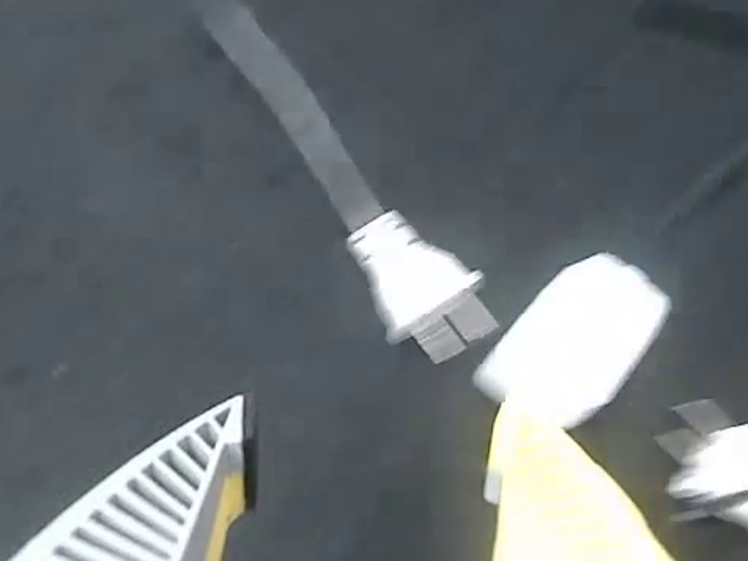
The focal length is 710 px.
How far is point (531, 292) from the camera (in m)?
0.238
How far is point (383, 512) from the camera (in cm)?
20.2
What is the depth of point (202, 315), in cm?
22.4
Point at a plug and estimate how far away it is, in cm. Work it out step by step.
Location: (424, 289)
Opposite edges: (375, 303), (464, 266)
Apparent size = sqrt((464 - 375)^2 + (303 - 266)^2) = 96 px
True size ≈ 3.2 cm
Depth = focal length * true size / apparent size = 710 * 3.2 / 96 = 23.7 cm
